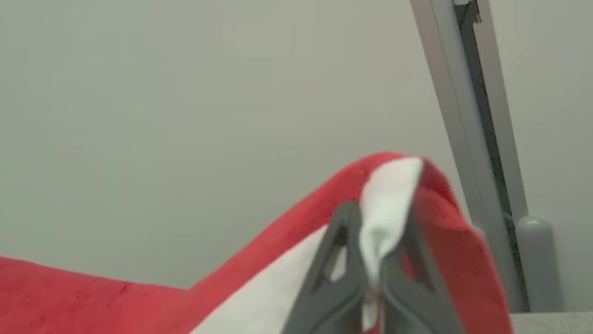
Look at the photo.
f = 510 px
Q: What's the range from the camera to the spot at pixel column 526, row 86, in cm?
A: 45.2 cm
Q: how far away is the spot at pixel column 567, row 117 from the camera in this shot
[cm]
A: 44.9 cm
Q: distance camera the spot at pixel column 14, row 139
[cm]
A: 77.7 cm
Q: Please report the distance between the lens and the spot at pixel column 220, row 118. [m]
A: 0.609 m
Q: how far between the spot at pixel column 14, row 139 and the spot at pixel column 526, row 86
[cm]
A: 69.2 cm
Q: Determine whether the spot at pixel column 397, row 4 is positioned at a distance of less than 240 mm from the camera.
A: No
